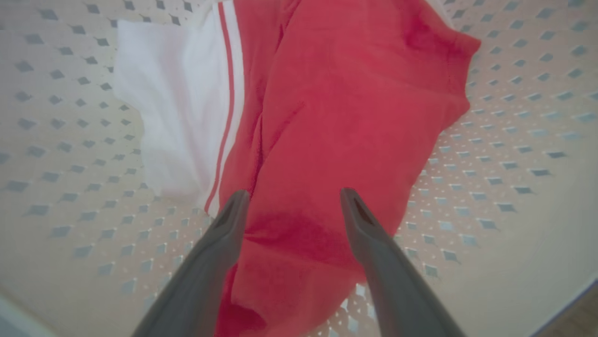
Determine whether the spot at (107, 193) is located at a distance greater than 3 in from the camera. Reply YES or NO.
YES.

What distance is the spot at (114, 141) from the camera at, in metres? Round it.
About 0.17 m.

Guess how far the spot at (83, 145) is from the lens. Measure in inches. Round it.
I'd say 6 in.

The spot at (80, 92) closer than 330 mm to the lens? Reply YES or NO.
YES.

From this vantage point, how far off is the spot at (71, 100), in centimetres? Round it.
14 cm, roughly.

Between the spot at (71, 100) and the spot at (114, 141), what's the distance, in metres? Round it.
0.04 m or so.

